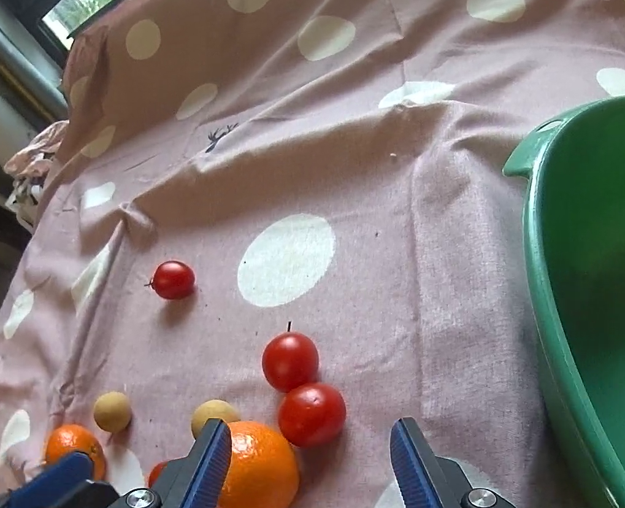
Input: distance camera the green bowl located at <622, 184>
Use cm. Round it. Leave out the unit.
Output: 14
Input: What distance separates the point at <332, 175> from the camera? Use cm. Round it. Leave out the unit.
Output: 26
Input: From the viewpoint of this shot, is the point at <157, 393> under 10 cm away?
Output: No
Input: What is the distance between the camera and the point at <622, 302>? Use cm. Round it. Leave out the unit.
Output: 13
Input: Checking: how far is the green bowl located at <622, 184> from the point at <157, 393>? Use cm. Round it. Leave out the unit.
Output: 29
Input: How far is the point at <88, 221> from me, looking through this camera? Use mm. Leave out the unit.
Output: 362
